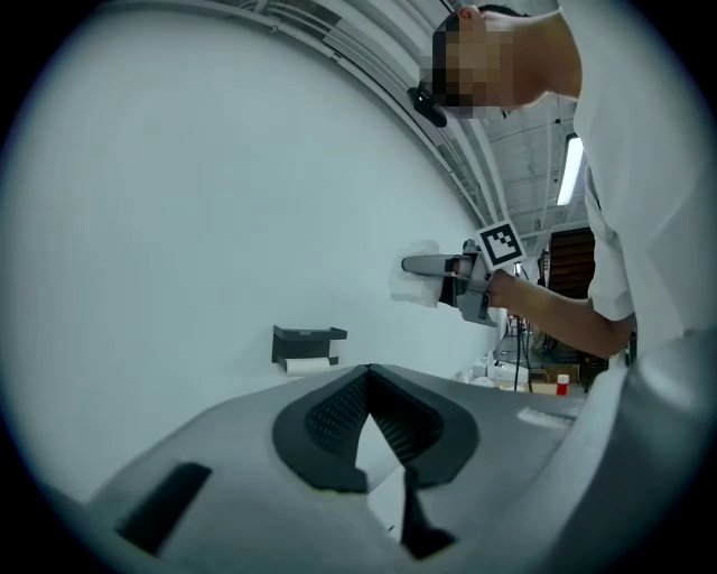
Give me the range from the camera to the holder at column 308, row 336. Around 15.6in
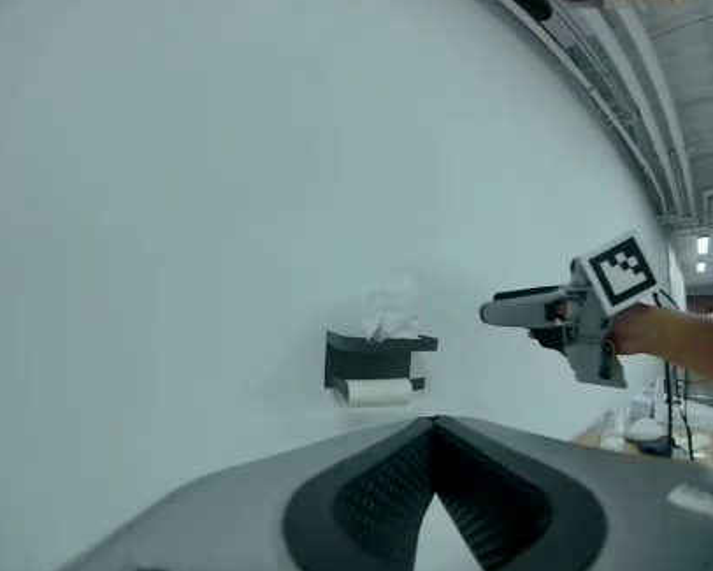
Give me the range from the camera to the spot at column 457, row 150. Around 25.9in
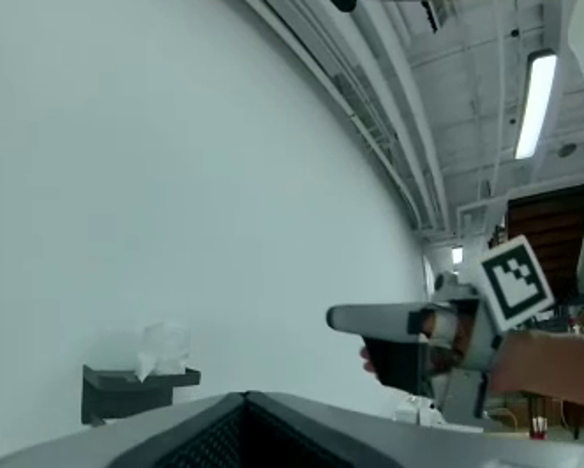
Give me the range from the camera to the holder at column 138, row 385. Around 12.4in
